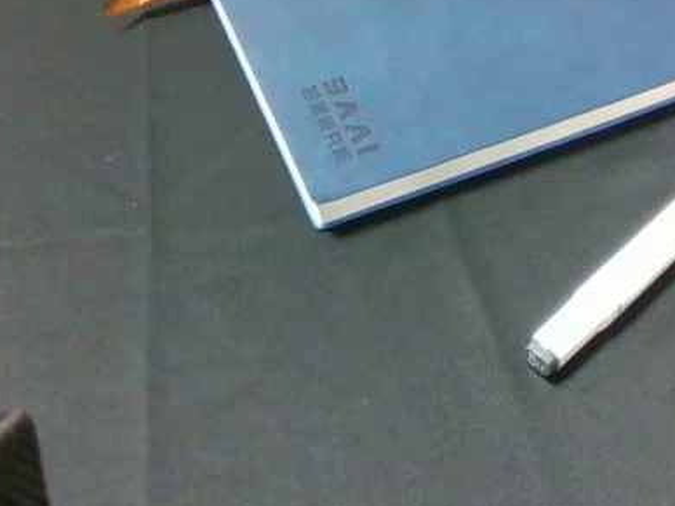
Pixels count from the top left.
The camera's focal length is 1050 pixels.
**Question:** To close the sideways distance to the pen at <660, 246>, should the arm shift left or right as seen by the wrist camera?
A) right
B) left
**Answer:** A

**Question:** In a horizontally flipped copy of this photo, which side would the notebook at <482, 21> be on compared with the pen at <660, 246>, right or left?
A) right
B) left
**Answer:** A

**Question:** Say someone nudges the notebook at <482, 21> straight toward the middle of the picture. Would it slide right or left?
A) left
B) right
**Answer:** A

